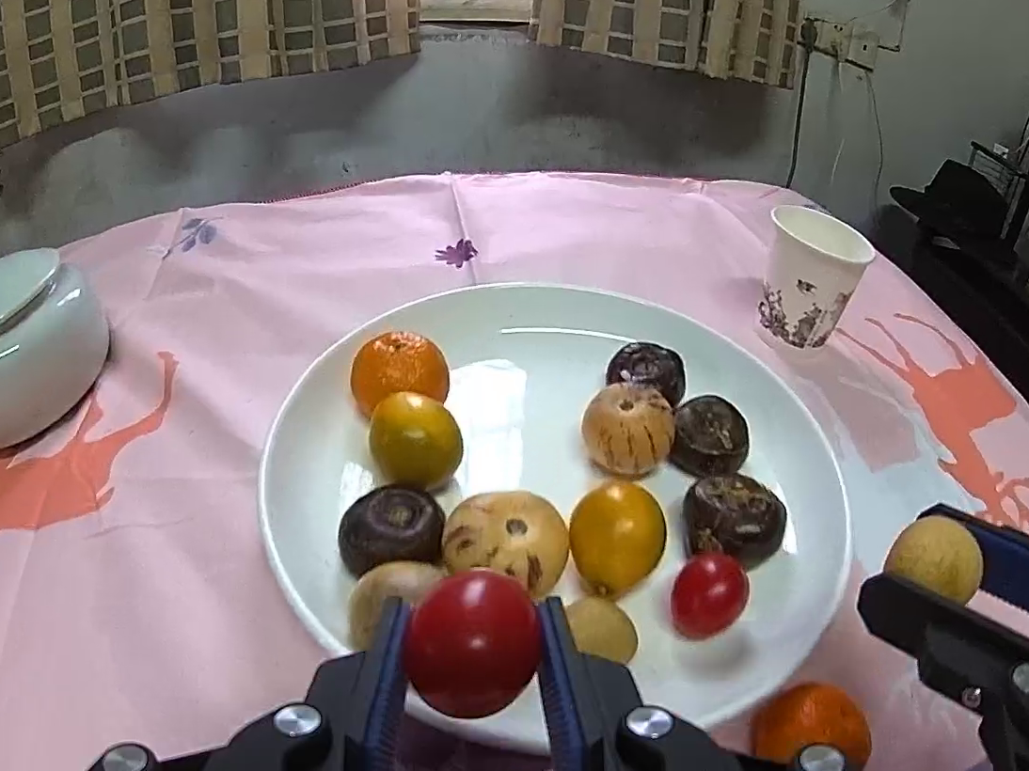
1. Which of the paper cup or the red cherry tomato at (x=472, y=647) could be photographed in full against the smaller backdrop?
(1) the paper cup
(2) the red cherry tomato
2
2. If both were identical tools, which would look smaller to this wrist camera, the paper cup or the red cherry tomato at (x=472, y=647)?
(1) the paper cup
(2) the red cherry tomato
1
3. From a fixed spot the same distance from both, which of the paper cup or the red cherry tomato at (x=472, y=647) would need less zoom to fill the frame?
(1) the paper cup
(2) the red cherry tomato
1
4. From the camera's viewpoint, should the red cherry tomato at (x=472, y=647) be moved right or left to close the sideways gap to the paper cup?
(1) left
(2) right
2
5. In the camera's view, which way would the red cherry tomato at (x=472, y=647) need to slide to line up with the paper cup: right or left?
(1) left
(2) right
2
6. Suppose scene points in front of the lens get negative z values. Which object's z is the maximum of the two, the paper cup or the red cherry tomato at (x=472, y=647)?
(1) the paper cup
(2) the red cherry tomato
2
